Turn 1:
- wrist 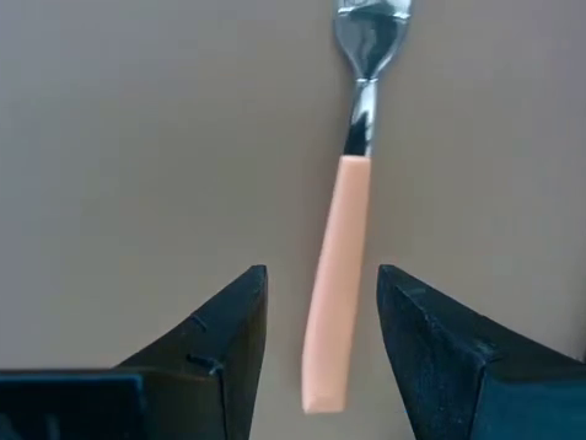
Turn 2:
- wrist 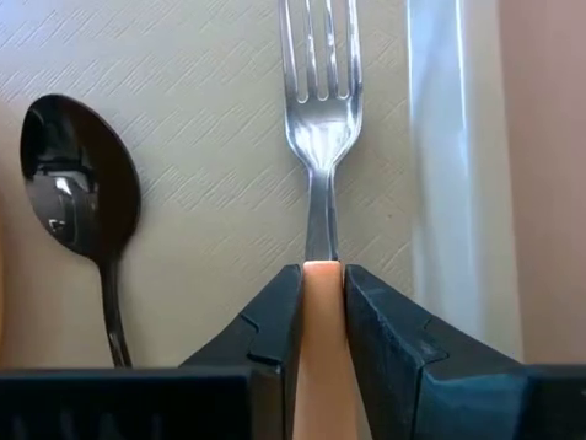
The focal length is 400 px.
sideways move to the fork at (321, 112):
0.1 inches left.
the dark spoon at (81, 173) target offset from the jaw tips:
3.1 inches left; 1.0 inches up; 1.1 inches forward.
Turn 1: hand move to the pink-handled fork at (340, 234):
0.2 inches right; 0.1 inches up; 1.1 inches forward.
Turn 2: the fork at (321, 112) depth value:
4.8 inches.
